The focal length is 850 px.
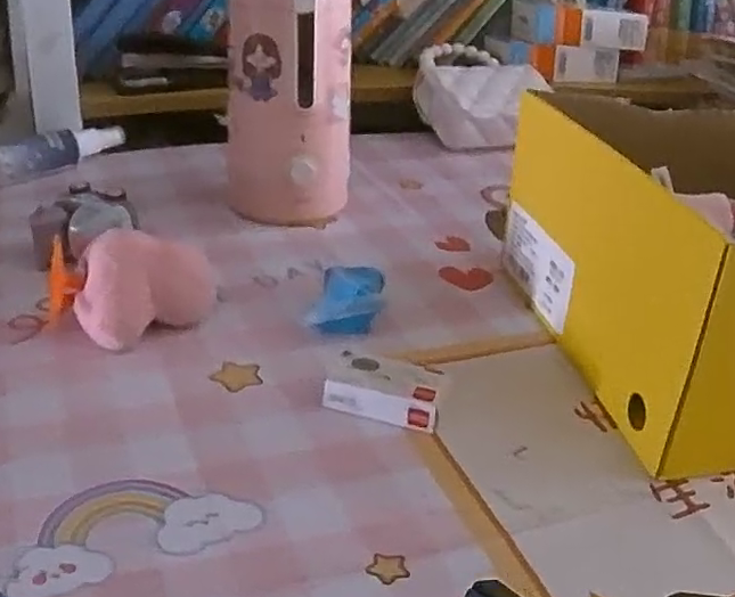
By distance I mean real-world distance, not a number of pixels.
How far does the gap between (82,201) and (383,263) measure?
19.3 cm

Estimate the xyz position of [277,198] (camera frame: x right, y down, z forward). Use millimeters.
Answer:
(-60, -68, 576)

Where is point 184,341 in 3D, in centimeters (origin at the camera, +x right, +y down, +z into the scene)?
(-9.7, 2.2, 44.3)

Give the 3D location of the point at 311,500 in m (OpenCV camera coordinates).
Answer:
(-0.022, 0.083, 0.342)

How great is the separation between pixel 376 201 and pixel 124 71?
27.5 cm

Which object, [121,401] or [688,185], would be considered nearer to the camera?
[121,401]

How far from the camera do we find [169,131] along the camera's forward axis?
2.481 ft

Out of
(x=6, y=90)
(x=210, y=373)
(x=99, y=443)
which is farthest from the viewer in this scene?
(x=6, y=90)

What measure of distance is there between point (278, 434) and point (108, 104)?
449mm

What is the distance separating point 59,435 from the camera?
0.365 m

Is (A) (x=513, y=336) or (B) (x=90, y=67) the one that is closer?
(A) (x=513, y=336)

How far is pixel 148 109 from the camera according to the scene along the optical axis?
28.56 inches

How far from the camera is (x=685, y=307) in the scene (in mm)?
342

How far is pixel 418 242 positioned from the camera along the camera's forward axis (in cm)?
57.2

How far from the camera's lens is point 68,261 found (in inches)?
19.90

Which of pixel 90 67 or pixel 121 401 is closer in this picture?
pixel 121 401

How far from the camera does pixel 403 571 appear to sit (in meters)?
0.311

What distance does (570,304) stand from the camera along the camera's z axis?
0.452 m

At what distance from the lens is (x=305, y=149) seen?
56.1 cm

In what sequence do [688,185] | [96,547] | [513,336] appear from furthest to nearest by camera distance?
[688,185], [513,336], [96,547]

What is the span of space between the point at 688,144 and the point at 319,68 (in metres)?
0.244

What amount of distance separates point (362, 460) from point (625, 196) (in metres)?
0.174

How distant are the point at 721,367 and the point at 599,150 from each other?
12.7 centimetres
